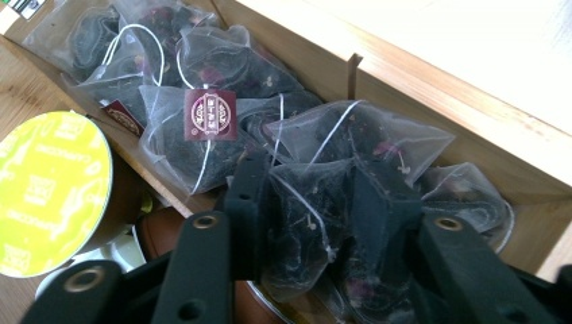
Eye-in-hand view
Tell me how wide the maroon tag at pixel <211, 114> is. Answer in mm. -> 20 mm
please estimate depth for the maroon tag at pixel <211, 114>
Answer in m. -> 0.113 m
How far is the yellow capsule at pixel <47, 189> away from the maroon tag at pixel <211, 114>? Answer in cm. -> 5.8 cm
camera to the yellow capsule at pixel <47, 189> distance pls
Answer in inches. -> 3.6 in
